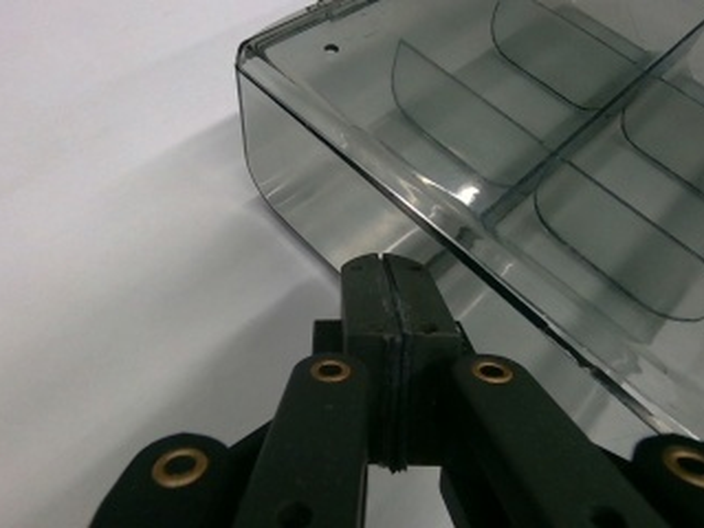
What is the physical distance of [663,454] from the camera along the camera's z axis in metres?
0.059

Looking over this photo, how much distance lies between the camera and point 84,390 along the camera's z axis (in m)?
0.135

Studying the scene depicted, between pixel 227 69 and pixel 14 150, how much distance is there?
3.40 inches

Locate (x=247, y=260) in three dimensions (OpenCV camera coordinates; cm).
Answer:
(-3.6, -0.1, 16.1)

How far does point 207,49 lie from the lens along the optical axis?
0.202 metres

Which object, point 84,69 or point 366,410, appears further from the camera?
point 84,69

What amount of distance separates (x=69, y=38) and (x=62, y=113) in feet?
0.136

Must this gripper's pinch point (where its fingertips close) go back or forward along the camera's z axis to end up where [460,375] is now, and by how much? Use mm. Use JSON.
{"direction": "back", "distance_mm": 45}

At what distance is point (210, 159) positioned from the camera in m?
0.178

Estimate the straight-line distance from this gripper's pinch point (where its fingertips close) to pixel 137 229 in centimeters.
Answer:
9.4

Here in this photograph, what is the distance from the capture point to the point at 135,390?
137mm

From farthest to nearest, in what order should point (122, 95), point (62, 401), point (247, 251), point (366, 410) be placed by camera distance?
point (122, 95) > point (247, 251) > point (62, 401) > point (366, 410)

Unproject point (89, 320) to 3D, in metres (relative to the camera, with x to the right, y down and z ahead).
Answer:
(-0.081, 0.017, 0.144)

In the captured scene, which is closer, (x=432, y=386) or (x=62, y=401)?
(x=432, y=386)

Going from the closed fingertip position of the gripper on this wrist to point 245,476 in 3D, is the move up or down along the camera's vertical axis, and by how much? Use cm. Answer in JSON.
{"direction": "down", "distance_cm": 1.9}

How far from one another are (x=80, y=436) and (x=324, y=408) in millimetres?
102

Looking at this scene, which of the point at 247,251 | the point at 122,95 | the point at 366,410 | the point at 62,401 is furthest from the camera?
the point at 122,95

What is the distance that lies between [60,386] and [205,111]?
4.44 inches

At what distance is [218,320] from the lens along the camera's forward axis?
0.492ft

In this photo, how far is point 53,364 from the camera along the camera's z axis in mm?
136

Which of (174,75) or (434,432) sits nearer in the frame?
(434,432)

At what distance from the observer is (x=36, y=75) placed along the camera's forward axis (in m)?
0.182

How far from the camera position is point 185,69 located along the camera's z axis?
0.643 ft

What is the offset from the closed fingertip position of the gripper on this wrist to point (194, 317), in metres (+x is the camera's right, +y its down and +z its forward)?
(-0.056, 0.009, 0.036)

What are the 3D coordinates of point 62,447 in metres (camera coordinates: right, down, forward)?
(-0.079, 0.050, 0.127)

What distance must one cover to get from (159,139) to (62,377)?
9.1 centimetres

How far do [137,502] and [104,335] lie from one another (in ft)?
0.347
